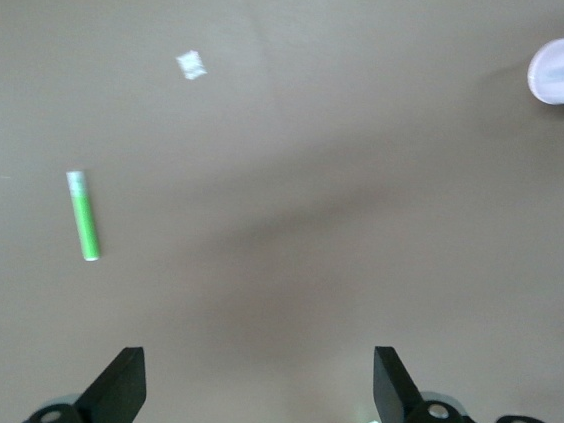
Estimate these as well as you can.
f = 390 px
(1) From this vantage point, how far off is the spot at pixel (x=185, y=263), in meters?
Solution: 0.575
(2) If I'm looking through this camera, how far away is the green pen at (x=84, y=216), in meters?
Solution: 0.546
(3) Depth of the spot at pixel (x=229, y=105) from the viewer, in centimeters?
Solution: 50.9
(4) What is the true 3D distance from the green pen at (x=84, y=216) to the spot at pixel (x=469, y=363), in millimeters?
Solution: 643
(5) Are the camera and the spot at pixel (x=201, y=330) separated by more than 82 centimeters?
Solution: no
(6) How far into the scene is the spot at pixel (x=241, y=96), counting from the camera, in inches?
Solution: 19.9
